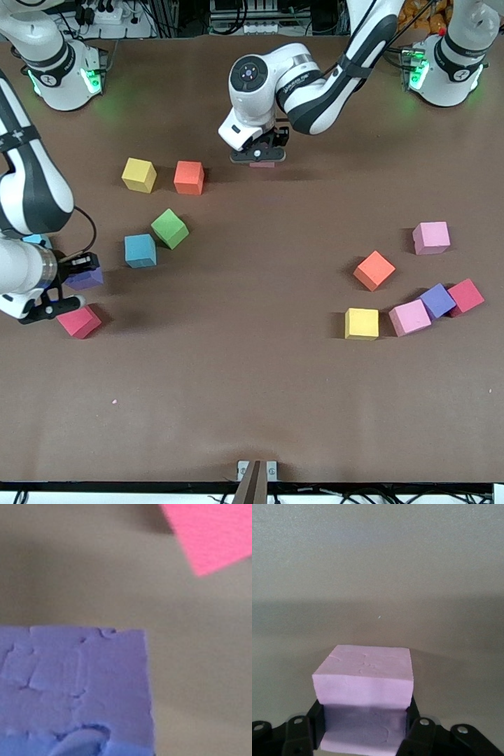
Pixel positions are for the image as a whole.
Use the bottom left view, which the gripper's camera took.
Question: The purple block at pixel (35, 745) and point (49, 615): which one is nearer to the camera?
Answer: purple block at pixel (35, 745)

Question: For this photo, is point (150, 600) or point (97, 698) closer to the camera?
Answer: point (97, 698)

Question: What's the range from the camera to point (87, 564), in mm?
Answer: 254

